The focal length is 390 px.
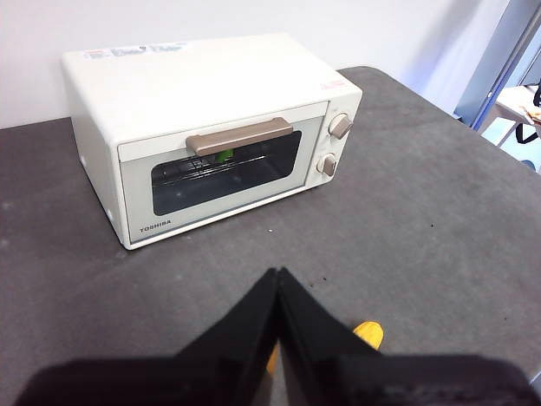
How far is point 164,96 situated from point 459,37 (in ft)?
4.153

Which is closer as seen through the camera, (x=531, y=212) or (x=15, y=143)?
(x=15, y=143)

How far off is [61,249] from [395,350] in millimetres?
462

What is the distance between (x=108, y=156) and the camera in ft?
1.380

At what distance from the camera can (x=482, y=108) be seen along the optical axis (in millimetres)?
1322

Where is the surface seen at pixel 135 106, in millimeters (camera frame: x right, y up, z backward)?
(-152, 109, -448)

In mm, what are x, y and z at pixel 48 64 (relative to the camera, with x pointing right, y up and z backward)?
(-378, 237, -681)

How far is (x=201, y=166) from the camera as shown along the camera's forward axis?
19.53 inches

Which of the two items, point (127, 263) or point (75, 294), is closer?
point (75, 294)

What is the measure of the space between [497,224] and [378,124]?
0.339 meters

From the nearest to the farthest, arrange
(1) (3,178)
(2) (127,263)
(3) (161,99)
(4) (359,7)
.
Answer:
(3) (161,99)
(2) (127,263)
(1) (3,178)
(4) (359,7)

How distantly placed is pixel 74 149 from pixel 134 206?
0.962 feet

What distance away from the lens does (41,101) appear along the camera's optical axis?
71.4 cm

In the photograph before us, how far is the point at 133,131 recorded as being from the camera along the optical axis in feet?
1.359

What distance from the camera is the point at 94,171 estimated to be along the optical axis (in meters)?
0.543

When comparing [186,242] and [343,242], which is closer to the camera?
[186,242]

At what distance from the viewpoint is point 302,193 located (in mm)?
698

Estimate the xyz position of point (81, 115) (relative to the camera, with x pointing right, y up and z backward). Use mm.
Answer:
(-235, 108, -495)

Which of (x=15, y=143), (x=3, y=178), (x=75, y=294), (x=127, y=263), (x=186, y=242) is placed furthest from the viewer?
(x=15, y=143)

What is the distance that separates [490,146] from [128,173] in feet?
2.722

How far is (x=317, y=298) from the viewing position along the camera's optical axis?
0.544 meters

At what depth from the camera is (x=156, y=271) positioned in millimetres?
539

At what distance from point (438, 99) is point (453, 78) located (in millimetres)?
92
